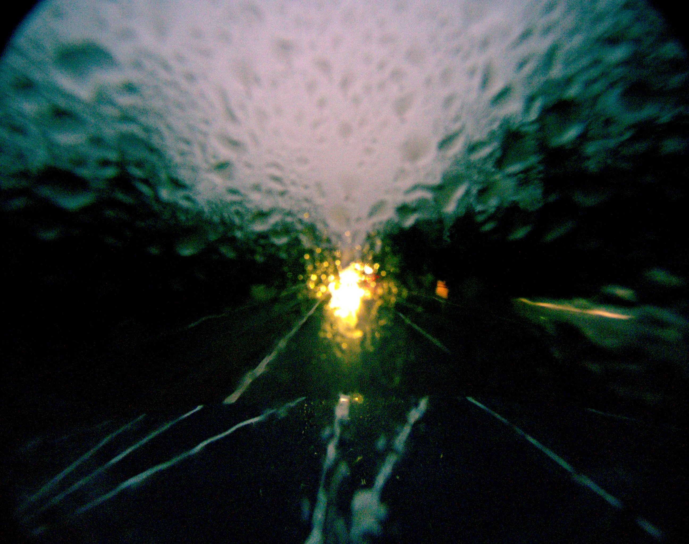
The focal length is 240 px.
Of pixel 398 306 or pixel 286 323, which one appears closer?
pixel 286 323

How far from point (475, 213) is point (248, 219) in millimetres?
58534

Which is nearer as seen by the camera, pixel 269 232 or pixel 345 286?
pixel 269 232

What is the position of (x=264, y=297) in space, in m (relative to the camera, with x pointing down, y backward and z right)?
(1.95, -20.95, -7.05)

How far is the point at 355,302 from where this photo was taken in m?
13.3

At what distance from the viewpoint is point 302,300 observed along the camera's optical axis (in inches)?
659

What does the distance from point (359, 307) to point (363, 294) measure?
6.18m

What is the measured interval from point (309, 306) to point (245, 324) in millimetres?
4387

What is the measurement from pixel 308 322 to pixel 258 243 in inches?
898

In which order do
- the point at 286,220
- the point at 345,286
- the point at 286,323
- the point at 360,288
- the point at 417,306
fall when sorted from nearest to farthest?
the point at 286,323 < the point at 417,306 < the point at 360,288 < the point at 345,286 < the point at 286,220

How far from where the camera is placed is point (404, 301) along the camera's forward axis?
13100 mm

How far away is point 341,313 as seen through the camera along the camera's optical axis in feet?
32.9

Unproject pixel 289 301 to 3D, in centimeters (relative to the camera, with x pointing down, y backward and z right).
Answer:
(175, -1590, -373)

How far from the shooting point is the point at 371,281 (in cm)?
3563

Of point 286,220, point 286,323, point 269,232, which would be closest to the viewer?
point 286,323

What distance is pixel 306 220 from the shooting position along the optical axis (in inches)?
2613

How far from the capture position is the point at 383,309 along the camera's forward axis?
10446 millimetres

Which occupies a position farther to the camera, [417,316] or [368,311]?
[368,311]

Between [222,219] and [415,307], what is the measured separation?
75.5 meters

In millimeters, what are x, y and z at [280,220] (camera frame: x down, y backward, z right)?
(-12841, -57137, -15518)

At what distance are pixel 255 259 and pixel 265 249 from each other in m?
2.14

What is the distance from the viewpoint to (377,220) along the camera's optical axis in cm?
7624

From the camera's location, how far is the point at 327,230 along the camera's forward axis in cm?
6630
